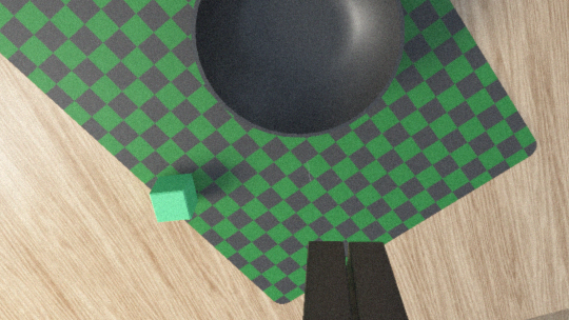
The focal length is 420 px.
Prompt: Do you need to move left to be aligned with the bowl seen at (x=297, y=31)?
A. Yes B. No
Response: A

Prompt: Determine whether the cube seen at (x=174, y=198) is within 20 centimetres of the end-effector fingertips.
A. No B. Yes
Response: A

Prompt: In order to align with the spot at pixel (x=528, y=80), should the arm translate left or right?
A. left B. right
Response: B

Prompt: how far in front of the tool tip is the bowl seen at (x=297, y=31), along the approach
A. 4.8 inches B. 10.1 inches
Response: B

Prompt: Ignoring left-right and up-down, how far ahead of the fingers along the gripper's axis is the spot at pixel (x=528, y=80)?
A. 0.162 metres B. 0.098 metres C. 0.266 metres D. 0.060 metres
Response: C

